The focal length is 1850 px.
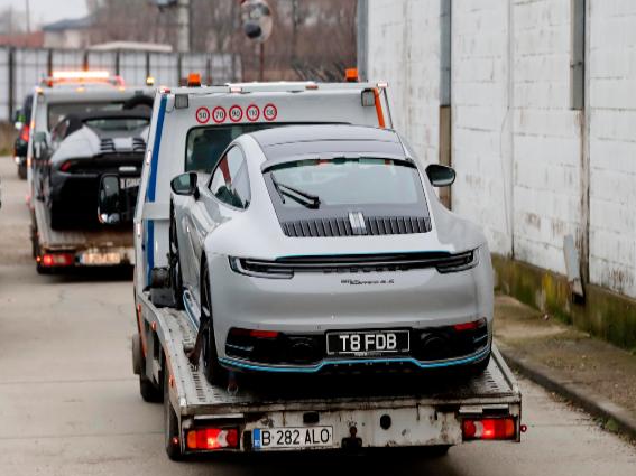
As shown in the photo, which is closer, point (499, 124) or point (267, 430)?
point (267, 430)

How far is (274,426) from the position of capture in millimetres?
9485

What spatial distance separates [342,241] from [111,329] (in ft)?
28.4

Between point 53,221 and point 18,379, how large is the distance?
781 centimetres

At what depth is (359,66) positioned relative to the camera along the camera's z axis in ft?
90.8

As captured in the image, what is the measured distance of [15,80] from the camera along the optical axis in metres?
62.7

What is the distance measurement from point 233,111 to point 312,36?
176ft

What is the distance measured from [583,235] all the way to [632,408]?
4233mm

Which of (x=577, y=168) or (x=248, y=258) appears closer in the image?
(x=248, y=258)

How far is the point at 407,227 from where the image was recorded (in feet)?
31.8

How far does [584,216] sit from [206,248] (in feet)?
23.5

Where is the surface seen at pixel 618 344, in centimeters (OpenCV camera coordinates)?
(246, 87, 1522)

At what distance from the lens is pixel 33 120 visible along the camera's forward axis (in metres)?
27.6

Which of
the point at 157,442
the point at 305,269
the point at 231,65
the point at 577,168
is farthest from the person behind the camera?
the point at 231,65

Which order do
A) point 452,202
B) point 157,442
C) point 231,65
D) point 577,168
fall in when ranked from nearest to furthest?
point 157,442, point 577,168, point 452,202, point 231,65

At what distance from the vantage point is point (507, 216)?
63.2 feet

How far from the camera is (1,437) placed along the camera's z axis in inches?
475

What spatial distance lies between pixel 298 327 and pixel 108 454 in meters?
2.68

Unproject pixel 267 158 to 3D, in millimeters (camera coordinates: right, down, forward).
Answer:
(-286, -452, 10488)

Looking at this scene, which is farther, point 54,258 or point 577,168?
point 54,258

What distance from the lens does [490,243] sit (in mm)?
20299

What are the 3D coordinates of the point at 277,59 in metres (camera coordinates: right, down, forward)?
(-1.41, -6.25, 64.78)

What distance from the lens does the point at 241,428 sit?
9.47 m
